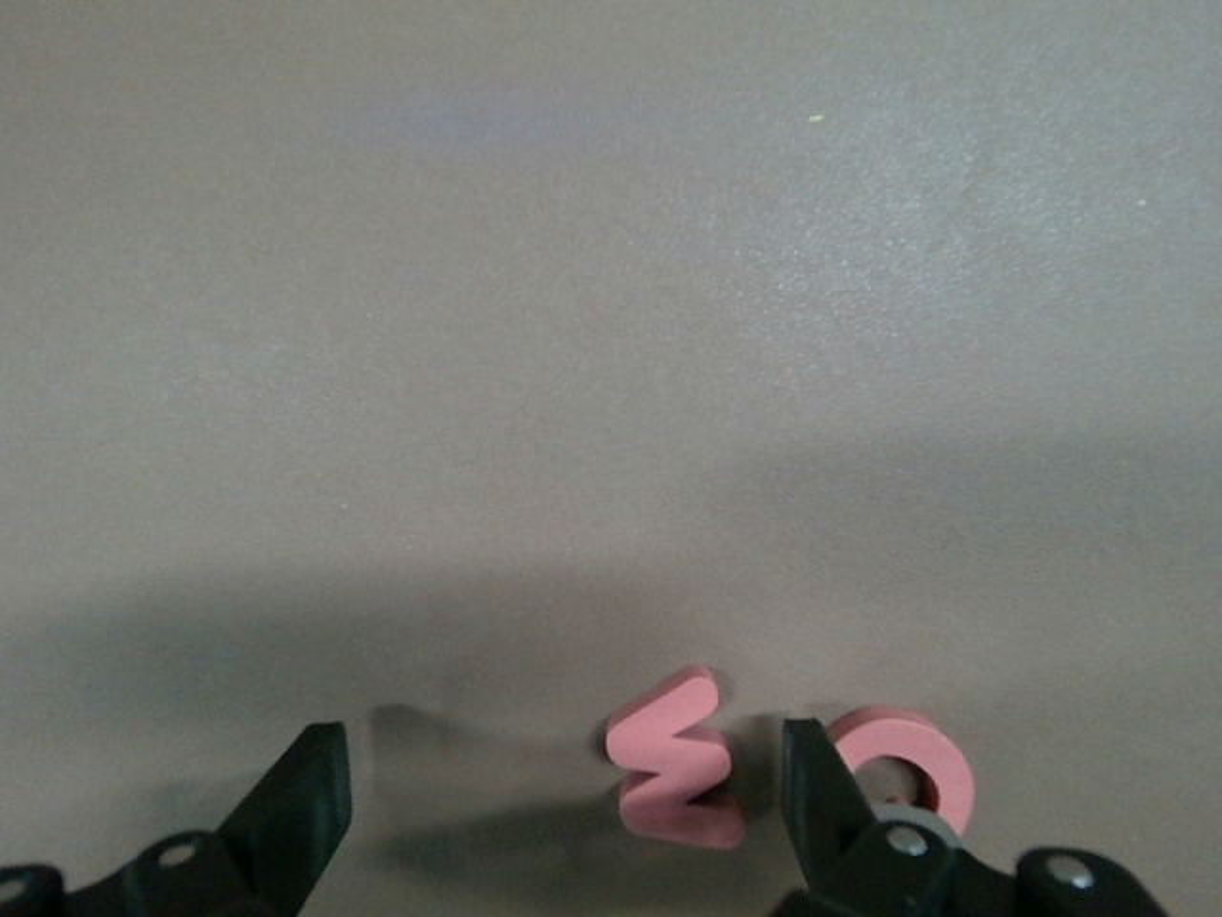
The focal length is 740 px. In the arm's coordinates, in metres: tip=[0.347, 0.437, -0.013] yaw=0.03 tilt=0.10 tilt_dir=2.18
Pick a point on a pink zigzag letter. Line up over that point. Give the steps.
Pink zigzag letter: at (673, 759)
Where the gripper would land: (566, 730)
Offset right in the picture ≈ 0.023 m
Offset up in the picture ≈ -0.001 m
Picture right, in the arm's axes = (cos(yaw), sin(yaw)) = (cos(0.03), sin(0.03)) = (1.000, 0.030)
Picture up, in the arm's axes = (-sin(yaw), cos(yaw)) = (-0.030, 1.000)
Move = offset right × picture right + offset up × picture up = 0.023 × (1.000, 0.030) + (-0.001) × (-0.030, 1.000) = (0.023, 0.000) m
Goal = tip + move = (0.347, 0.437) + (0.023, 0.000) = (0.370, 0.437) m
Length of the move = √(0.023² + 0.000²) = 0.023 m
Lined up to begin with (within 0.02 m)? 0.023 ≥ 0.02, so no
